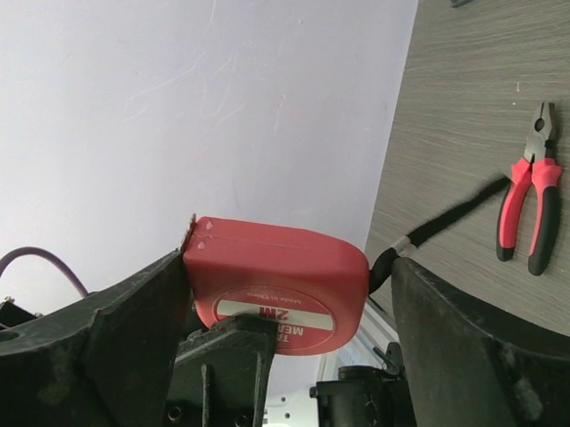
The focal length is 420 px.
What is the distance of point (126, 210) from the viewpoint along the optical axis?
0.660 m

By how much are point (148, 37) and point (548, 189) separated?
543mm

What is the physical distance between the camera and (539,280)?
389 millimetres

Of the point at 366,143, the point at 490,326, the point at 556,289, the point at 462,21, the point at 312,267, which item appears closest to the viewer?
the point at 490,326

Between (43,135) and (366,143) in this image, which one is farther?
(366,143)

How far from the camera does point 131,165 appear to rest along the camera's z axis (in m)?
0.646

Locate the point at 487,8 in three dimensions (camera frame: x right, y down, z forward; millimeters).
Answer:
(240, -243, 490)

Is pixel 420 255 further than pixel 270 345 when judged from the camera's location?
Yes

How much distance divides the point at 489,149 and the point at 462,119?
66 millimetres

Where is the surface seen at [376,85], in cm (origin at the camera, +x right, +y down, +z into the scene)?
(15.8, -22.0, 72.0)

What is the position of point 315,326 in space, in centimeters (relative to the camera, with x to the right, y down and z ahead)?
(1.0, 3.9, 14.5)

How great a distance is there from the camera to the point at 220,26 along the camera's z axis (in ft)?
2.068

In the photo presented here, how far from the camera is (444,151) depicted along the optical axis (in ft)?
1.776

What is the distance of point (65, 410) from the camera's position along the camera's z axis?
71mm

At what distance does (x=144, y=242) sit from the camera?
68.0cm

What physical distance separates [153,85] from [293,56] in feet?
0.721

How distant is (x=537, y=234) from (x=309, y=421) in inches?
11.90

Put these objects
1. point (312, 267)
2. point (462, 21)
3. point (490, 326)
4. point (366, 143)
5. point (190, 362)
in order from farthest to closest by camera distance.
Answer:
point (366, 143) → point (462, 21) → point (190, 362) → point (312, 267) → point (490, 326)

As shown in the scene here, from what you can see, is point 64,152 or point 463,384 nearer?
point 463,384

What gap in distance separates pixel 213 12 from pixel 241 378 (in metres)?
0.587

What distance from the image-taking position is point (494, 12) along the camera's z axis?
47.8cm

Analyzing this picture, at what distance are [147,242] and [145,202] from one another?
0.066m

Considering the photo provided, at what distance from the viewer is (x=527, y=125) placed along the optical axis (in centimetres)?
41.9
